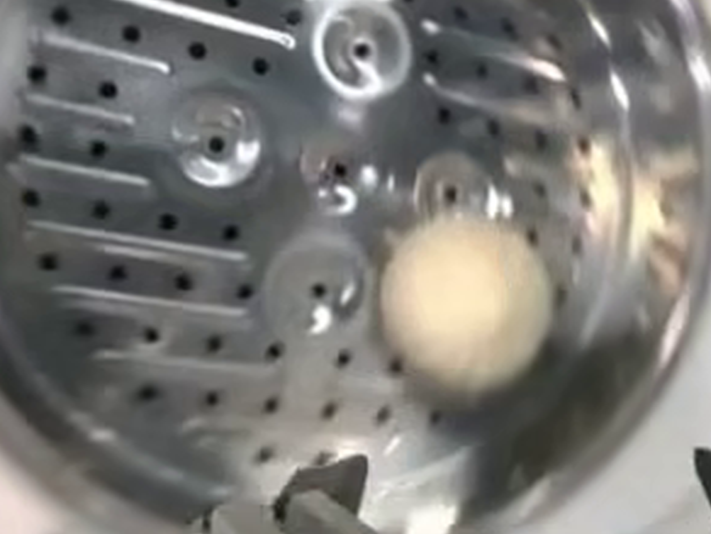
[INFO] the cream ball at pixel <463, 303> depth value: 32 cm
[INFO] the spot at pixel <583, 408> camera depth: 32 cm
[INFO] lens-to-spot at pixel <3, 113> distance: 32 cm
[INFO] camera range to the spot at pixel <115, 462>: 33 cm
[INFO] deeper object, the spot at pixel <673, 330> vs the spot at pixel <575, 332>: the spot at pixel <575, 332>
